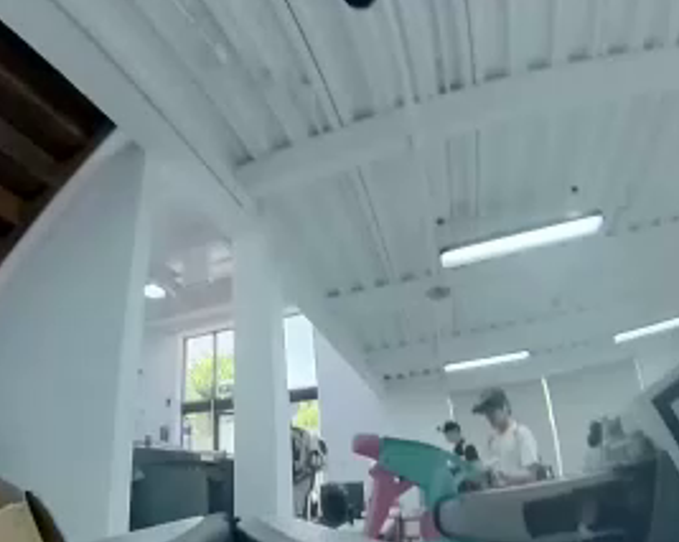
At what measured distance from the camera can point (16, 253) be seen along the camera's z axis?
63.73 inches

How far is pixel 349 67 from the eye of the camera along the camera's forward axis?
6.030ft

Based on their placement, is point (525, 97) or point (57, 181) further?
point (525, 97)

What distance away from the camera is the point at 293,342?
15.030 feet

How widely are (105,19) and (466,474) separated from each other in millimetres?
1726

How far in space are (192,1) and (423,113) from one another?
1195 millimetres

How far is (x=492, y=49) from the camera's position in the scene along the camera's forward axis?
1.834 m

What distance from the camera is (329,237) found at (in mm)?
3021

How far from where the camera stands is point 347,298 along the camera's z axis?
3.836 m

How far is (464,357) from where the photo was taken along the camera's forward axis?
185.89 inches

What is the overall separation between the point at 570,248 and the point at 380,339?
2.376m

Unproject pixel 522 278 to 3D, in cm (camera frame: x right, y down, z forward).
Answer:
(180.6, 4.2, 385.2)

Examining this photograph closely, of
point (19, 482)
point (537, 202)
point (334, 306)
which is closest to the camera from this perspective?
point (19, 482)

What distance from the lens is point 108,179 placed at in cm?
167.6

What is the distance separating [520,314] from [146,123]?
4465 mm

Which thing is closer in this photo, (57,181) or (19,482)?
(19,482)

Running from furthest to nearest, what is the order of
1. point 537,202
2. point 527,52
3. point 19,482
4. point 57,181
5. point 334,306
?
point 334,306 > point 537,202 > point 527,52 > point 57,181 > point 19,482

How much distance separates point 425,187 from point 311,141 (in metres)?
0.723

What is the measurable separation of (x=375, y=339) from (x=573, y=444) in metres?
3.139

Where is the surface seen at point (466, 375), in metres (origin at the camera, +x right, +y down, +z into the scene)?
(1.695, 1.308, 5.014)

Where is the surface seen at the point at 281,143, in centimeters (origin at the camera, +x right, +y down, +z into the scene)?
(-30.6, -72.4, 215.3)

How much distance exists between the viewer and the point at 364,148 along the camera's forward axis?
201.4 cm

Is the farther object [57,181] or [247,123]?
[247,123]
